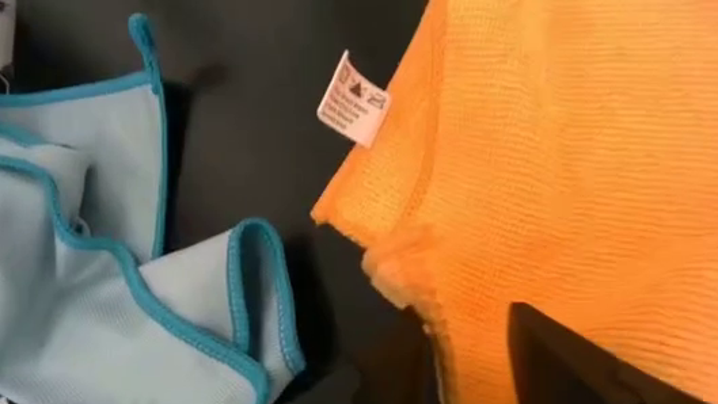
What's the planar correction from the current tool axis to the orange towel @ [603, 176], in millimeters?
The in-plane displacement from the gripper axis to the orange towel @ [603, 176] amounts to 41 mm to the right and 31 mm up.
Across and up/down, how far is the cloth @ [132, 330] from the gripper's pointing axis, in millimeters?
The in-plane displacement from the gripper axis to the cloth @ [132, 330] amounts to 118 mm to the left and 30 mm down.
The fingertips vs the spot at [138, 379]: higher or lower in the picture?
In the picture, the fingertips appear higher than the spot at [138, 379].
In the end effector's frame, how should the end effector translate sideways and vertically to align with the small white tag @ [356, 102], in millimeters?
It's 32 mm to the left and 50 mm up.
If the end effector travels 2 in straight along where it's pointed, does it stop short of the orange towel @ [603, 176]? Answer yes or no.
No
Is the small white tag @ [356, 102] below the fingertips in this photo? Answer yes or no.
No.
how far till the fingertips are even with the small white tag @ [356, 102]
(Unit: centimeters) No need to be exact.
About 6 cm.
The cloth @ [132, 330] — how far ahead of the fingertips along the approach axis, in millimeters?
44 mm in the pointing direction.
